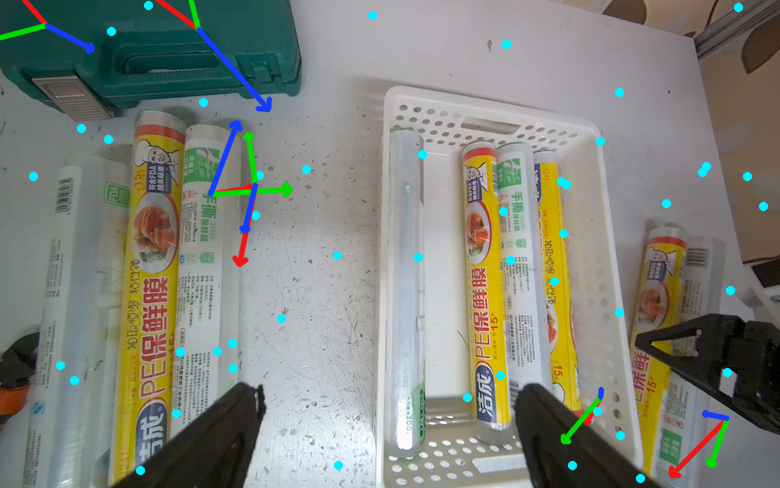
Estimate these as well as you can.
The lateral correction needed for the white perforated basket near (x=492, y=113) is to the right.
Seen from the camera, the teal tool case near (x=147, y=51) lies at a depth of 27 centimetres.
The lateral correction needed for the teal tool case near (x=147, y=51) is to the left.
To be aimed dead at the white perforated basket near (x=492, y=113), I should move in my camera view up.
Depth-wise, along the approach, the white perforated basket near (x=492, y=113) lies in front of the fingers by 25 centimetres.
